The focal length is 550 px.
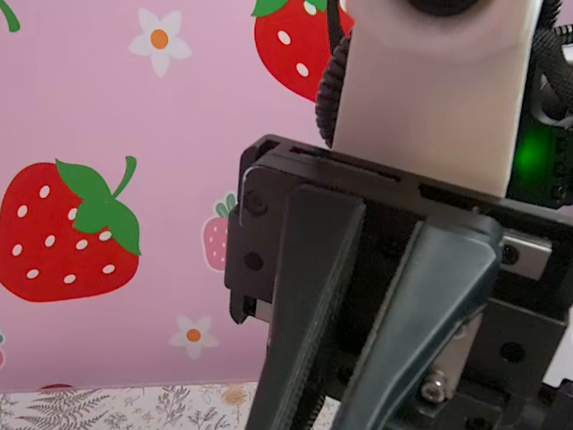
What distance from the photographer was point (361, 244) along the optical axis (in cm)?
15.1

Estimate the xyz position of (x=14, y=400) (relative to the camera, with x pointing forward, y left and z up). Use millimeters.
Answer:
(630, 320, -205)

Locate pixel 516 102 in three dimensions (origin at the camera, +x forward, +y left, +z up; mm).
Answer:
(139, -56, 25)

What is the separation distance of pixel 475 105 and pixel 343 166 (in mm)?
39

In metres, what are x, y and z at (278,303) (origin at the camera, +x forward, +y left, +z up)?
(0.126, 0.002, -0.020)

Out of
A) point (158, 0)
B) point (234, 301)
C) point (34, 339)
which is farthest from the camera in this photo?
point (34, 339)

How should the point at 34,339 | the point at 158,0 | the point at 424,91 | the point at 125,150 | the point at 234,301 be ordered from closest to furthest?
the point at 424,91, the point at 234,301, the point at 158,0, the point at 125,150, the point at 34,339

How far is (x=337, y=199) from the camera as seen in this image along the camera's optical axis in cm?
14.6

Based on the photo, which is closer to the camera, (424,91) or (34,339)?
(424,91)

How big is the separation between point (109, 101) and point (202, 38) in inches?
4.74

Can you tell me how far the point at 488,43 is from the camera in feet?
0.379

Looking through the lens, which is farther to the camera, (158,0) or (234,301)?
(158,0)

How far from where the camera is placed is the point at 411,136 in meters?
0.157

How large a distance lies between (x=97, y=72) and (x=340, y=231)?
0.536 m

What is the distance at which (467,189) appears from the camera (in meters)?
0.160

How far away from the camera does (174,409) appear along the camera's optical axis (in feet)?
2.011

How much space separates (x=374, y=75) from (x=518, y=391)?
0.305ft

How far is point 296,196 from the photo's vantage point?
0.147 meters

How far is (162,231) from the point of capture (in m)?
0.660

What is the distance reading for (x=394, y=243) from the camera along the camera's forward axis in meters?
0.148

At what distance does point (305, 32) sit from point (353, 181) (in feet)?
1.578

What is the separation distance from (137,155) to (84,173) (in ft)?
0.211
